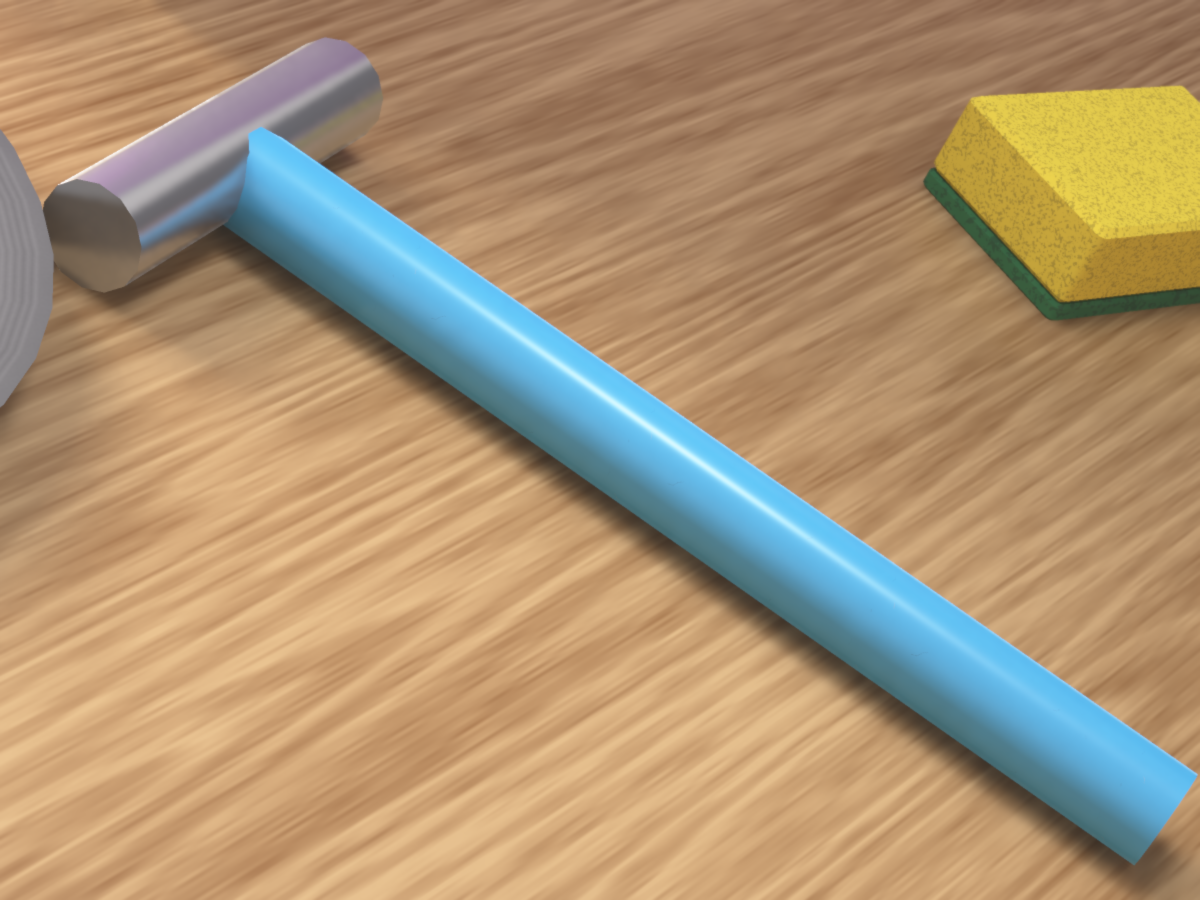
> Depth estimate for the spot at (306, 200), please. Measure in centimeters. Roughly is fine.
approximately 79 cm
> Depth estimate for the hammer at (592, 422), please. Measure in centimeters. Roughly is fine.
approximately 77 cm
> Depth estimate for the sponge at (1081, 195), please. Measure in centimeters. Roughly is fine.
approximately 92 cm
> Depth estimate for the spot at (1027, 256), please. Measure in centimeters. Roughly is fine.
approximately 93 cm
